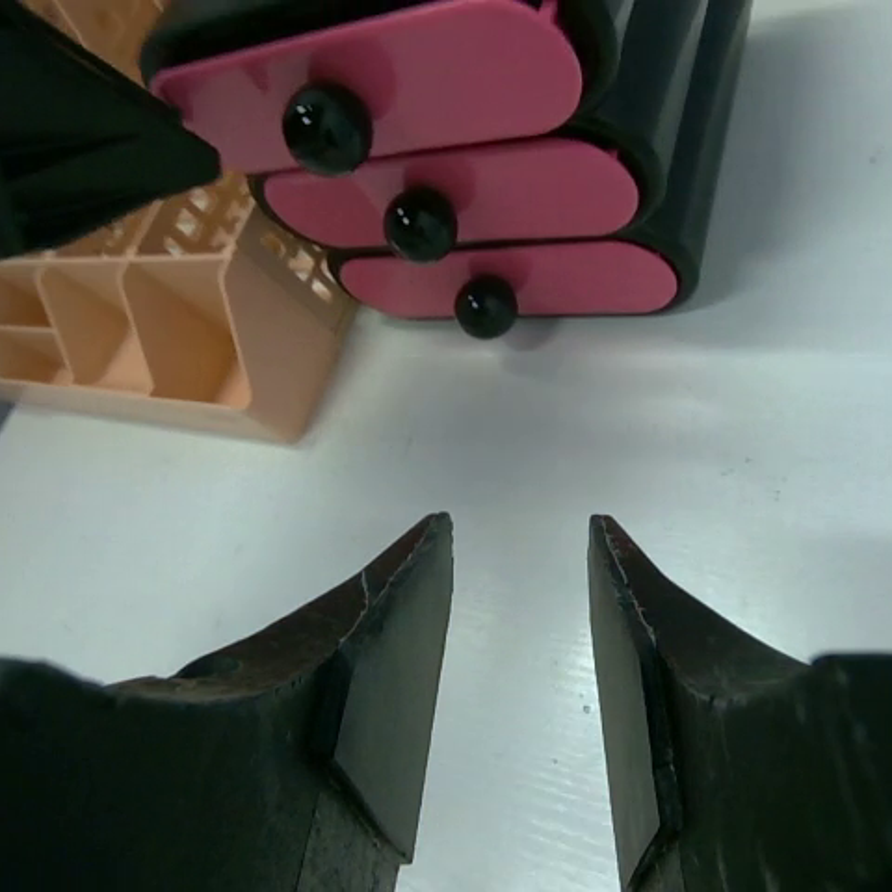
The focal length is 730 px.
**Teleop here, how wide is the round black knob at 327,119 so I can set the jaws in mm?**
~29 millimetres

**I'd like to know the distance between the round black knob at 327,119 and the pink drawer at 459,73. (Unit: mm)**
~47 millimetres

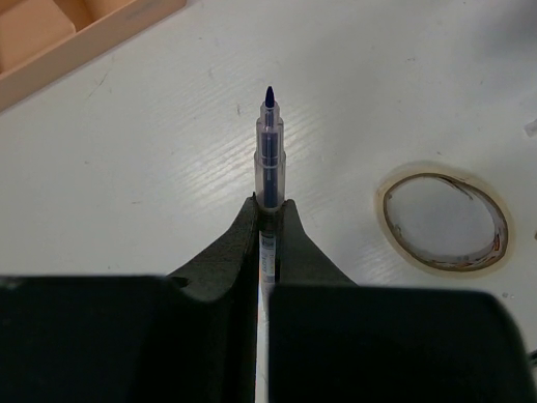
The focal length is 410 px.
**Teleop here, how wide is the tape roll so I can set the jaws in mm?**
~100 millimetres

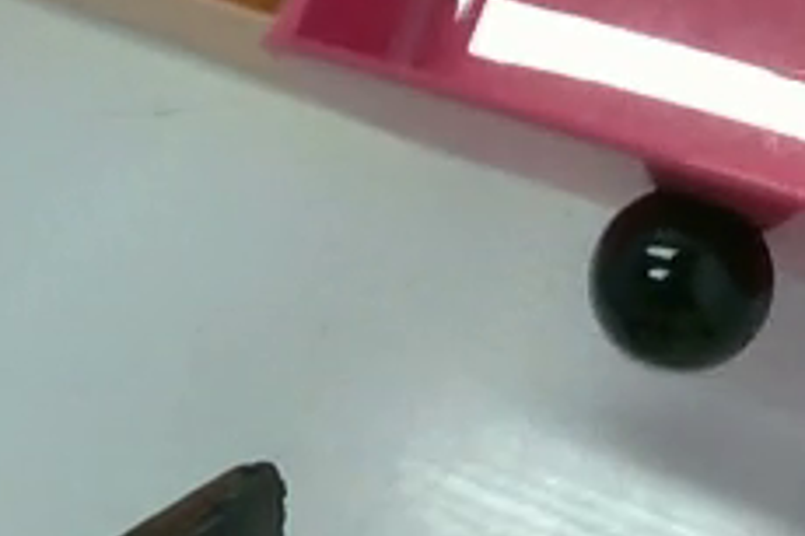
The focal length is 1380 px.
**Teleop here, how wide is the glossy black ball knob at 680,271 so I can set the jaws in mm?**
~29 millimetres

